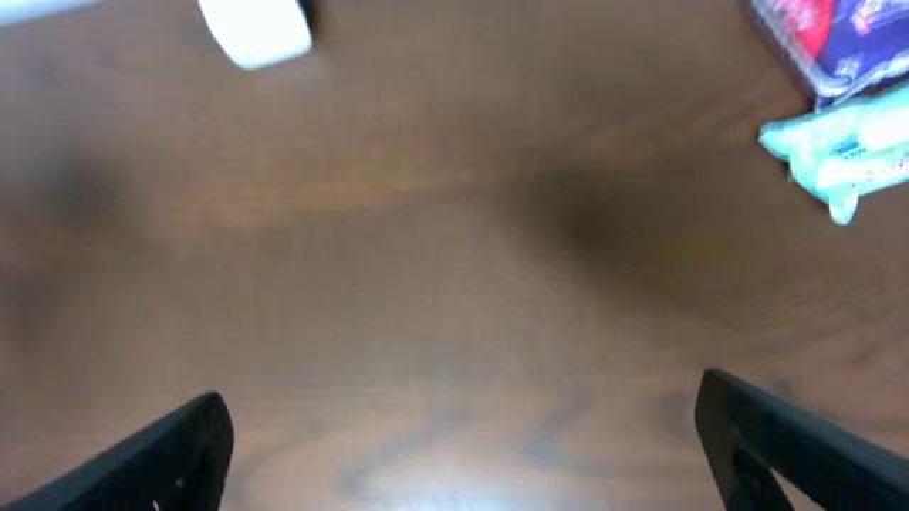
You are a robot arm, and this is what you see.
How much further along its pointing direction must the tool tip go to reach the level of the teal packet seen at column 841, row 144?
1) 0.16 m
2) 0.10 m
3) 0.06 m
4) 0.26 m
4) 0.26 m
How much further along its pointing direction must the tool tip go to reach the level of the pink-and-purple packet seen at column 841, row 37?
1) 0.55 m
2) 0.29 m
2) 0.29 m
State whether the teal packet seen at column 841, row 144 appears left or right of the gripper.
1) left
2) right
2) right
sideways and vertical correction to aim the gripper at the pink-and-purple packet seen at column 841, row 37?
1) 0.28 m left and 0.08 m up
2) 0.28 m left and 0.08 m down
3) 0.28 m right and 0.08 m up
4) 0.28 m right and 0.08 m down
3) 0.28 m right and 0.08 m up
